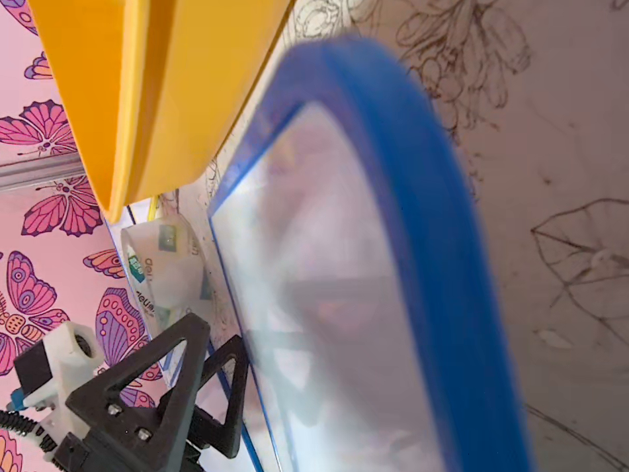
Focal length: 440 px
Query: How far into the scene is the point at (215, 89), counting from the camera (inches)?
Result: 7.8 inches from the camera.
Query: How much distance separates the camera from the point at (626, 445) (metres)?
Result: It's roughly 0.116 metres from the lens.
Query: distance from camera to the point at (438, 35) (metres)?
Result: It's about 0.134 metres away.
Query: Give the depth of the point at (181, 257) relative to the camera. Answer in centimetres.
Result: 36.7 centimetres from the camera.
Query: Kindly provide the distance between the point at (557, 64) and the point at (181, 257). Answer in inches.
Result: About 12.3 inches, straight-line.
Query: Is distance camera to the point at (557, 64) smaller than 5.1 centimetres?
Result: no
